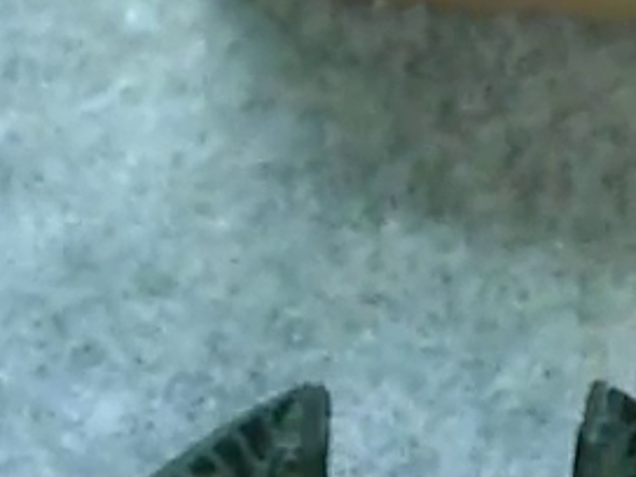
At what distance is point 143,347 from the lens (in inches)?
5.58

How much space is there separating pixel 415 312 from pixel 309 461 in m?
0.03

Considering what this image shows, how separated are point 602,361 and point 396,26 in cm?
5.2

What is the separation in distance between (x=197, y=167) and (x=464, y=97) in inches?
1.46

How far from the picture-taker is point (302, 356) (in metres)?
0.14

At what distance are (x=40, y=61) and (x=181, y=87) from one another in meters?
0.02

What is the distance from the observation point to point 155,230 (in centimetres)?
14.3

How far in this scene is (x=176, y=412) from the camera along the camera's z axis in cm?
14.0

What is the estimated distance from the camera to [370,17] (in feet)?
0.47

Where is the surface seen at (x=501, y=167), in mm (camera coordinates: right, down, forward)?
(24, -9, 138)

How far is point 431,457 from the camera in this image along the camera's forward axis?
0.443 feet

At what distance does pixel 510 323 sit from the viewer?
13.6 centimetres

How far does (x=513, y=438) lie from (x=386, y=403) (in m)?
0.02

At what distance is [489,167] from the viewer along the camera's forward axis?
5.46 inches

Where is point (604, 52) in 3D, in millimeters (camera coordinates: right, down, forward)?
(38, -25, 138)

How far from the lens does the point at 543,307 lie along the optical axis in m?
0.14

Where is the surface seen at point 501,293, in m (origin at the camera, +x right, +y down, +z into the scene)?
(0.024, 0.007, 0.137)

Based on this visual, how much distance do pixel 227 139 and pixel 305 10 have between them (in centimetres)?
2.1
